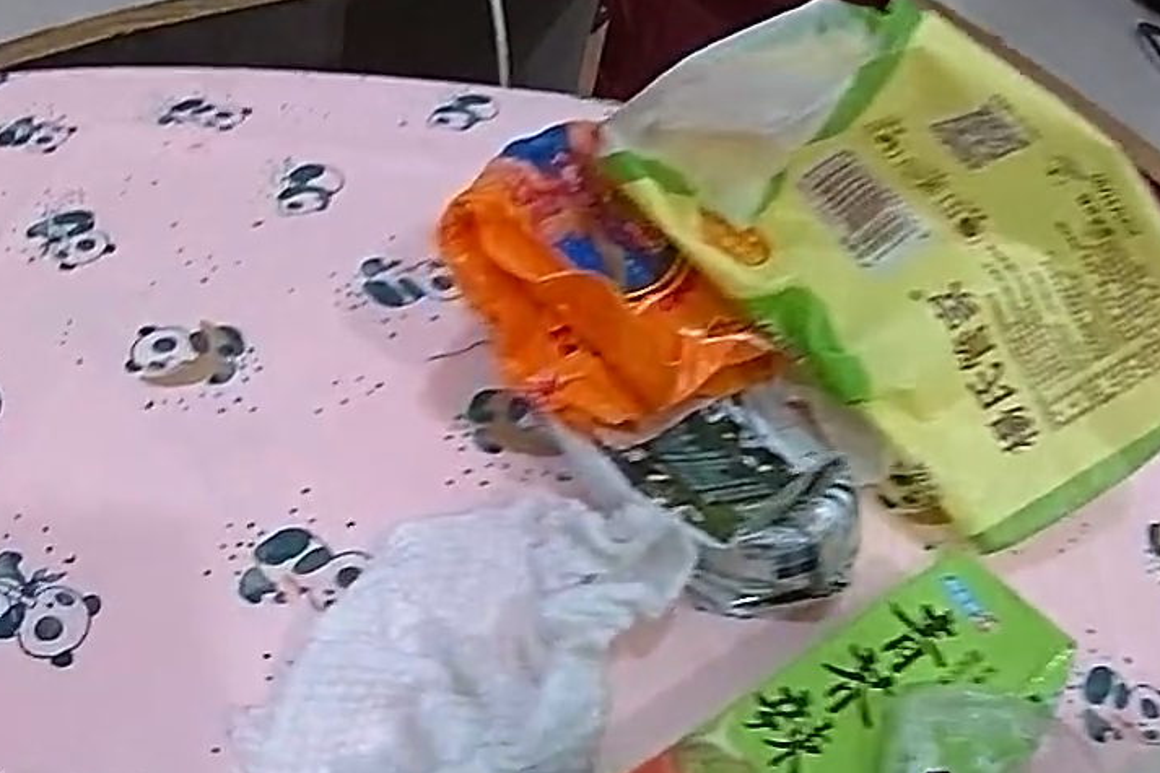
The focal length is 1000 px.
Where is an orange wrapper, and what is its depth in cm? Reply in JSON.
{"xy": [609, 326], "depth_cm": 23.7}
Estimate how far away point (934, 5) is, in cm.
50.6
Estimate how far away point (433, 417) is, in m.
0.271
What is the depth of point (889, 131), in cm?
22.9
